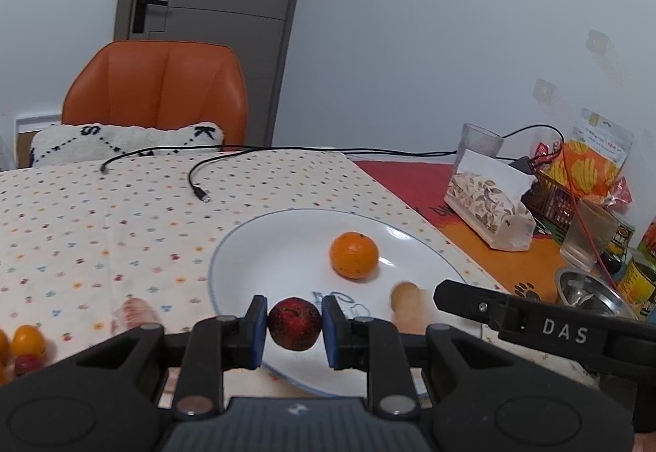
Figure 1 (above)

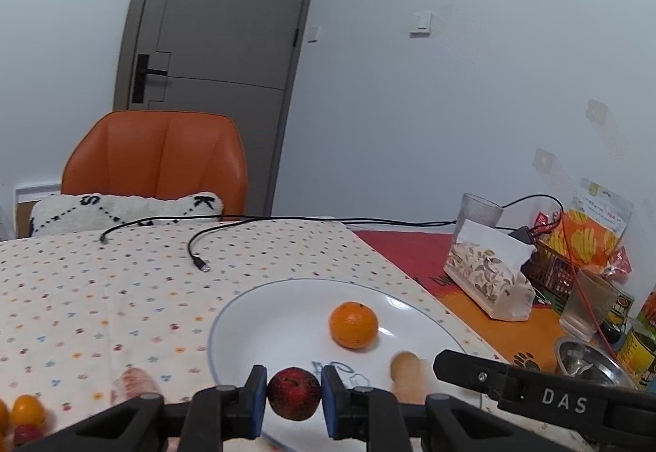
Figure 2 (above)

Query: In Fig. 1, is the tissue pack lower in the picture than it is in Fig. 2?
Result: no
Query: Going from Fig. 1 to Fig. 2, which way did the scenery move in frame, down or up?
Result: down
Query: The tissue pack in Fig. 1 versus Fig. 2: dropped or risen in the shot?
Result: risen
